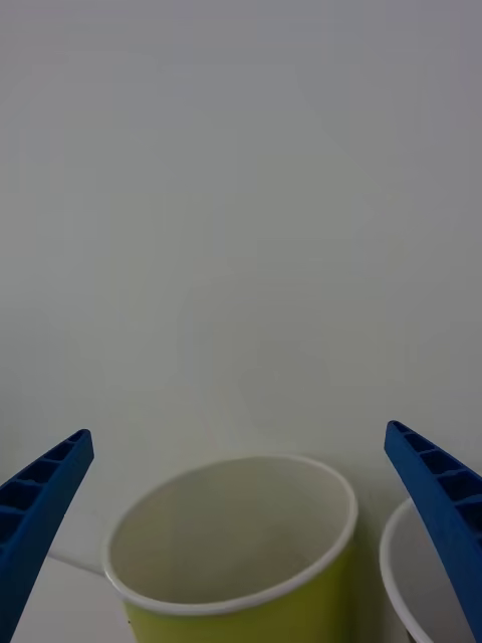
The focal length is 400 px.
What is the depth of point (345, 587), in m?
0.29
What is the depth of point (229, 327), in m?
0.41
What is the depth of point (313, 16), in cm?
32.3
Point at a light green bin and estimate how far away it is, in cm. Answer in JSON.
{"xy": [231, 603], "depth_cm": 22.7}
